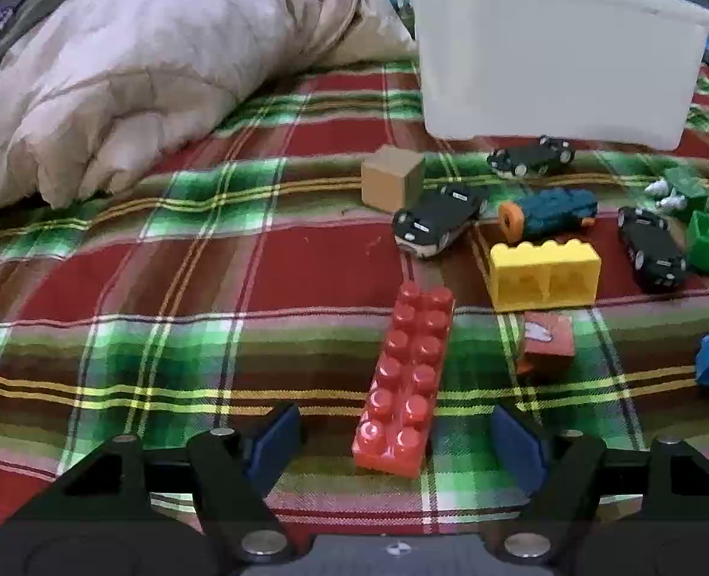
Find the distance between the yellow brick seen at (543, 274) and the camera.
That's 18.3 centimetres.
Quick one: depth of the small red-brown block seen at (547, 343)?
The camera is 15.7 centimetres from the small red-brown block seen at (547, 343).
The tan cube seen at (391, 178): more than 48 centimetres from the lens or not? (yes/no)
No.
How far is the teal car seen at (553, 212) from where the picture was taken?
About 22.5 centimetres from the camera.
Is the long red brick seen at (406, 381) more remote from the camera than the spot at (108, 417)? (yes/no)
No.
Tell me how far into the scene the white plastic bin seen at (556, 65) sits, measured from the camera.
Looks like 28.3 centimetres.
